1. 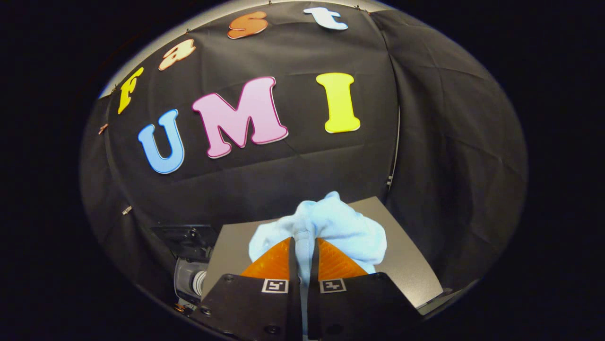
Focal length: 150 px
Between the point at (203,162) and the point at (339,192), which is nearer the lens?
The point at (203,162).
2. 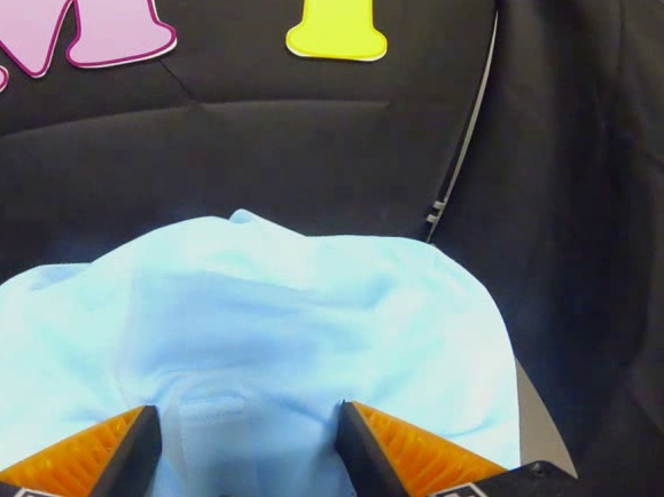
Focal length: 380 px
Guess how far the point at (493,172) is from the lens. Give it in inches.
26.1 in.
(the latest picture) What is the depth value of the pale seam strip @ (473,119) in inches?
25.7 in.
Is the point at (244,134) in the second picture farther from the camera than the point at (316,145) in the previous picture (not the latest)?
No.
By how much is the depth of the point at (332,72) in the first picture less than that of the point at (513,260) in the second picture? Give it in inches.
7.6 in.
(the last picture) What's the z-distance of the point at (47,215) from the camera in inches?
18.2 in.
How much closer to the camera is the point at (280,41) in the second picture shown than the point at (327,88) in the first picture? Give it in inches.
2.9 in.
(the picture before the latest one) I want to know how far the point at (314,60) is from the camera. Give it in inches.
18.0 in.
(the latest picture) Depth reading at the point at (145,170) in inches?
19.6 in.
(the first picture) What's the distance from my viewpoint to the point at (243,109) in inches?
20.3 in.
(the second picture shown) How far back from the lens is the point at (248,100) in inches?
19.5 in.
